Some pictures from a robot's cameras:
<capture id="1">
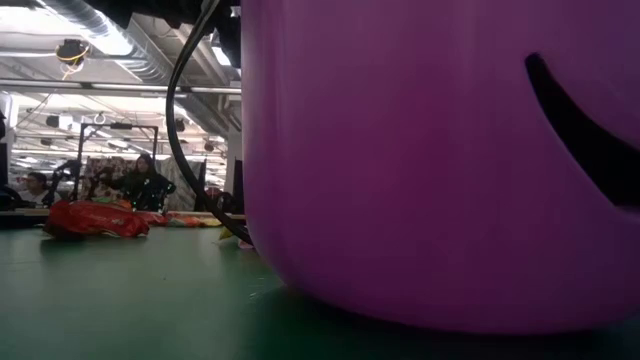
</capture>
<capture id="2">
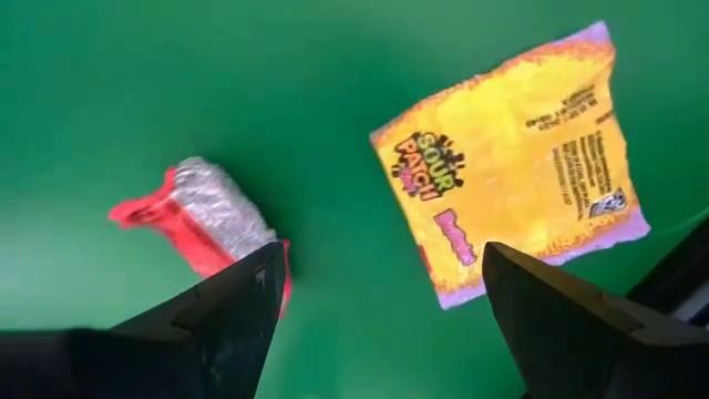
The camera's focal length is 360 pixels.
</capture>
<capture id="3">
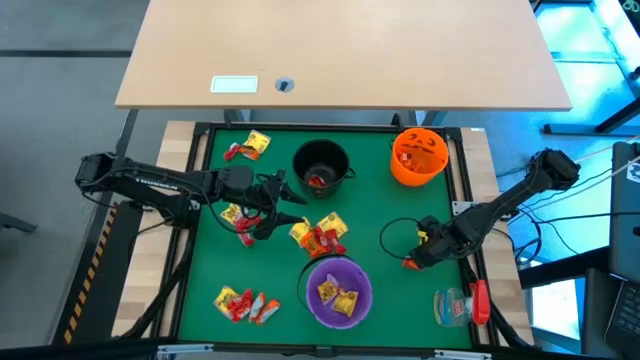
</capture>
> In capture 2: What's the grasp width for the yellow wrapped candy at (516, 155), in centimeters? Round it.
About 8 centimeters, judging by the image.
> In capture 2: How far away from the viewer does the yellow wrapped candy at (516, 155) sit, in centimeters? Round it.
It's 12 centimeters away.
